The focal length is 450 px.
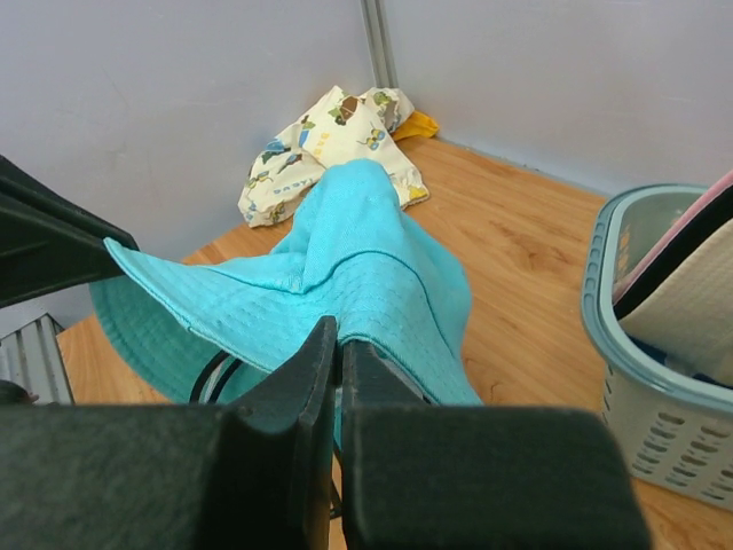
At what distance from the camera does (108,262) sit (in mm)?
215

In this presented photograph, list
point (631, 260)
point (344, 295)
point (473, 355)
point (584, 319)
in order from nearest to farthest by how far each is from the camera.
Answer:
point (344, 295) → point (584, 319) → point (631, 260) → point (473, 355)

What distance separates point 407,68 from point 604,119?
38.8 cm

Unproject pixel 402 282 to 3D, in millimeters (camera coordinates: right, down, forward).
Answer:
(14, 4, 153)

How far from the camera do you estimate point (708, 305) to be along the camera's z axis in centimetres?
26.8

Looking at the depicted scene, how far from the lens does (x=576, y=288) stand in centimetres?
51.7

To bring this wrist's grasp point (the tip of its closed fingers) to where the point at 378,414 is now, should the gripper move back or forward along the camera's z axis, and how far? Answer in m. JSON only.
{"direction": "back", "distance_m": 0.116}

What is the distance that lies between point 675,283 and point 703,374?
0.110 metres

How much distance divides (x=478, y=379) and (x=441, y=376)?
33.8cm

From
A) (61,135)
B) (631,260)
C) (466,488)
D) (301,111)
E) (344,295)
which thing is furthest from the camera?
(301,111)

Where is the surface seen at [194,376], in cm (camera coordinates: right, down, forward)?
(-9.4, 5.8, 24.6)

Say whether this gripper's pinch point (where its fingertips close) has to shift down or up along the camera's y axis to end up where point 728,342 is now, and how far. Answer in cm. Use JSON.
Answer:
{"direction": "down", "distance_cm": 2.6}

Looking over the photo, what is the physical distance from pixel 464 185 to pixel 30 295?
0.615m

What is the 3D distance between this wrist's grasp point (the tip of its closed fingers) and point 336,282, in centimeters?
2.3

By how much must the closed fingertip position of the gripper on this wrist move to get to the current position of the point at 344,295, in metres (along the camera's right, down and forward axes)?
(0.000, -0.012, 0.007)

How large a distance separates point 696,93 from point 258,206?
0.594 meters

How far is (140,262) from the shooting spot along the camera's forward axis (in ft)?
0.659

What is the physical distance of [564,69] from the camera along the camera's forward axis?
594 millimetres

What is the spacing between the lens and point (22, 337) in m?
0.672

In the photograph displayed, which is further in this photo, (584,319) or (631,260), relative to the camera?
(631,260)

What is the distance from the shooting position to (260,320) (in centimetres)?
17.0

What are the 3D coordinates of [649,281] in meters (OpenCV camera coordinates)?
(0.180, 0.006, 0.278)

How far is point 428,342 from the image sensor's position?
0.146m

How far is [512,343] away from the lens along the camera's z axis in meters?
0.483

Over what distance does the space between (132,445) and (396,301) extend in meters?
0.115

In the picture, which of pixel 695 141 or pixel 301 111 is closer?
pixel 695 141

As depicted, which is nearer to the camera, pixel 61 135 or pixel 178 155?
pixel 61 135
